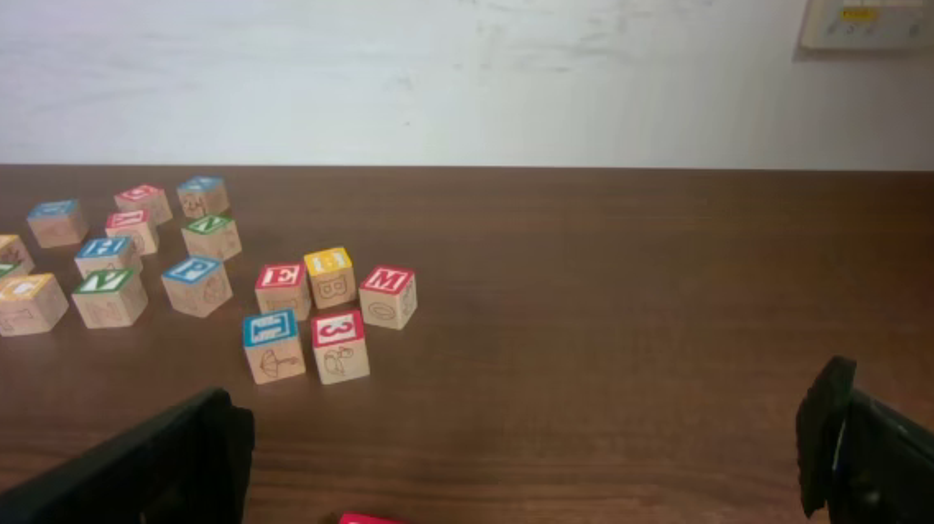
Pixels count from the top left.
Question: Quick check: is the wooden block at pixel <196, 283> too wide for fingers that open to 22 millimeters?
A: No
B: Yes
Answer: B

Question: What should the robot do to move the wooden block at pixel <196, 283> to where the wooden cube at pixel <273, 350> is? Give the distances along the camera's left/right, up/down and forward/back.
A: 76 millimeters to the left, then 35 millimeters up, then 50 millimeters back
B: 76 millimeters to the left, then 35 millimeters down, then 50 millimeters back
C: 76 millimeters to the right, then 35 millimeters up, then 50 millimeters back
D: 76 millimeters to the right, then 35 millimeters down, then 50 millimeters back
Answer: D

